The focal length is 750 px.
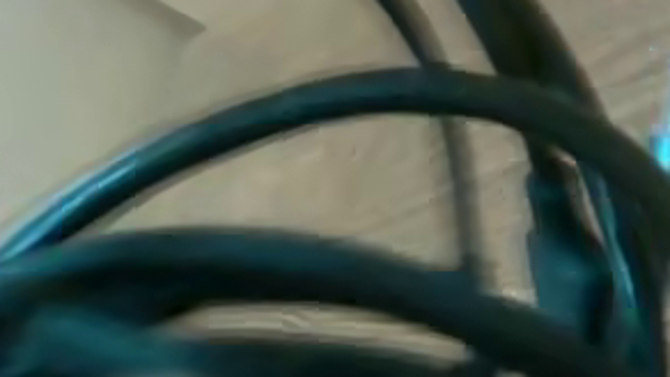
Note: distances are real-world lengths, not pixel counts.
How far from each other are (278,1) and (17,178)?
38.7 centimetres

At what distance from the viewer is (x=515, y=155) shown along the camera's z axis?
0.379m

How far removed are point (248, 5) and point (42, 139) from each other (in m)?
0.306

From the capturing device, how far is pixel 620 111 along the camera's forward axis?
33.2cm

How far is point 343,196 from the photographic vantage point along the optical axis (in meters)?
0.507

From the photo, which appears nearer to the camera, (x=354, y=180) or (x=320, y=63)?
(x=354, y=180)

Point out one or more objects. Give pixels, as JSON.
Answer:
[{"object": "cables", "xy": [379, 325]}]

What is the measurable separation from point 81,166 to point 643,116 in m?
0.766

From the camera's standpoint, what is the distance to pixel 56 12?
3.132 ft

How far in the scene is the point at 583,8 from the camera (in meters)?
0.380

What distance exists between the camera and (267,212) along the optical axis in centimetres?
59.8

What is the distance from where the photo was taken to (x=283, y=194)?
586 millimetres

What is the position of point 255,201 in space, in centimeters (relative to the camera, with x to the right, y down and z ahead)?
(-6.6, 1.1, 62.8)

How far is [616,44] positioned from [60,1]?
79.2cm

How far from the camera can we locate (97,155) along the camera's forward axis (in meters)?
0.955

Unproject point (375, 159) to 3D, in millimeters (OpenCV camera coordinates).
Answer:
(26, -18, 490)
